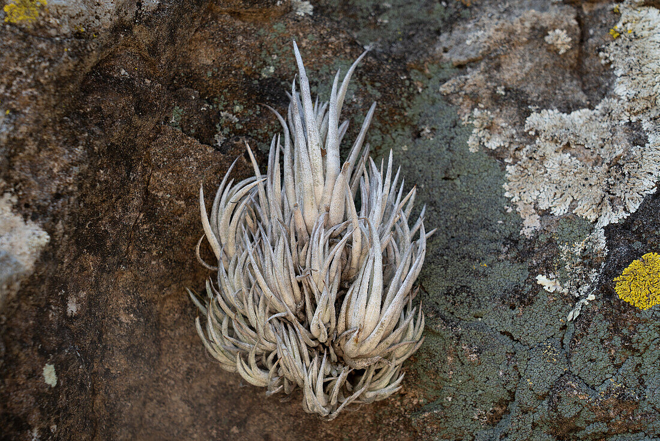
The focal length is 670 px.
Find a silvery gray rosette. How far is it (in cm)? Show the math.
Location: (315, 264)
Opposite edges: (294, 42), (315, 413)
Apparent size = sqrt((315 - 294)^2 + (413 - 42)^2) = 372 px
Actual size: about 12.0 cm
Depth = focal length * actual size / apparent size = 670 * 12.0 / 372 = 21.6 cm
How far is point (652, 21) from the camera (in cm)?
25.0
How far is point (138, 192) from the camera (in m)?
0.225
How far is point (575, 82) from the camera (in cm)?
25.8
